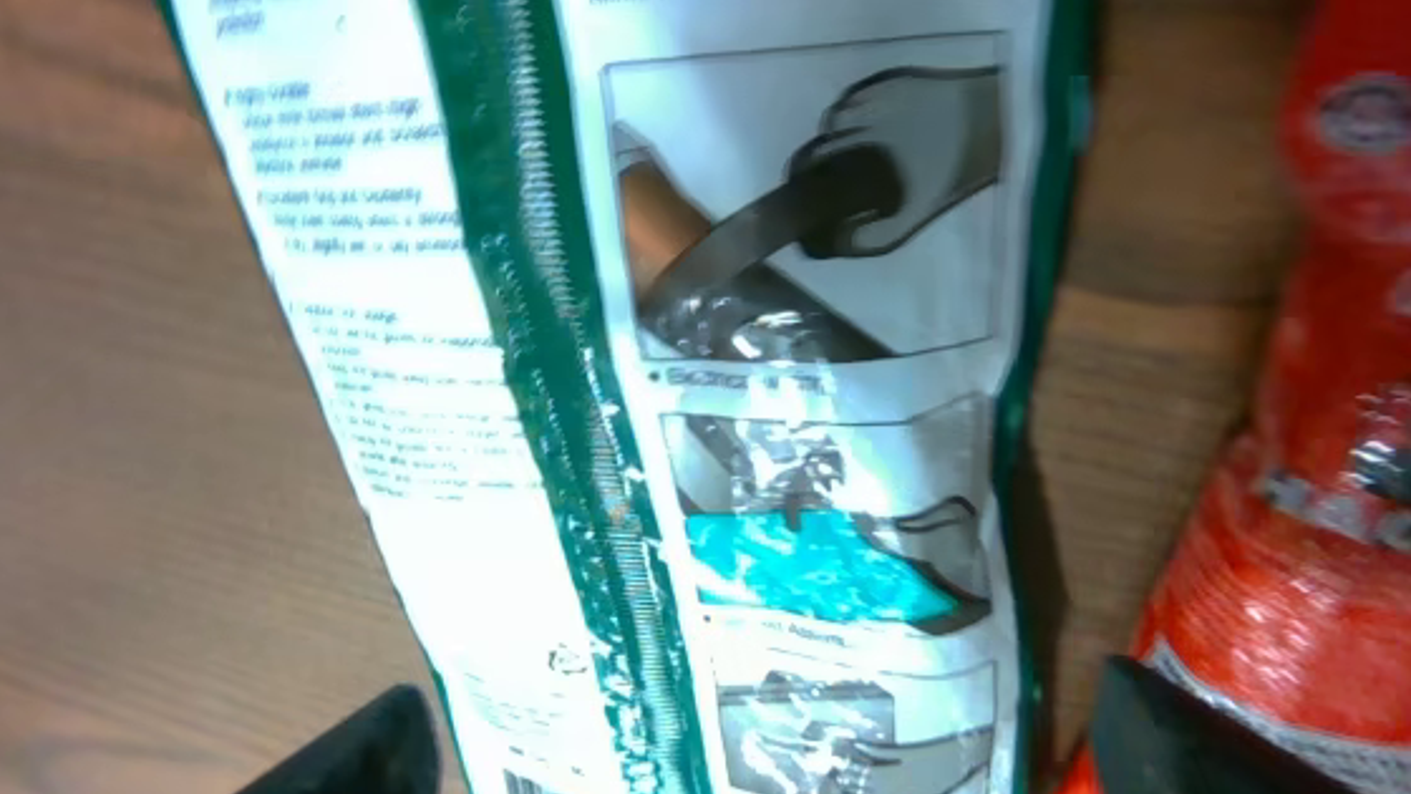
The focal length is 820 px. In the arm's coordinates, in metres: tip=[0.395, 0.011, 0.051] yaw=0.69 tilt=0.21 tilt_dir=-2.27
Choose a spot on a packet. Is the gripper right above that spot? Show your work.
Packet: pixel (1351, 616)
Going straight down, the gripper lands at: (815, 489)
Gap right in the image ≈ 0.073 m
Gap up in the image ≈ 0.008 m (as if seen from straight overhead; perspective puts the point's pixel below the landing spot)
Image right, in the arm's axes = (cos(yaw), sin(yaw)) = (cos(0.69), sin(0.69)) = (0.771, 0.637)
Image up, in the arm's axes = (-sin(yaw), cos(yaw)) = (-0.637, 0.771)
Move = gap right * image right + gap up * image up = 0.073 * (0.771, 0.637) + 0.008 * (-0.637, 0.771) = (0.051, 0.053) m
Target = tip + move = (0.395, 0.011) + (0.051, 0.053) = (0.446, 0.064) m
Distance to move = sqrt(0.051^2 + 0.053^2) = 0.074 m
Lined up (within 0.02 m)? 0.074 >= 0.02, so no
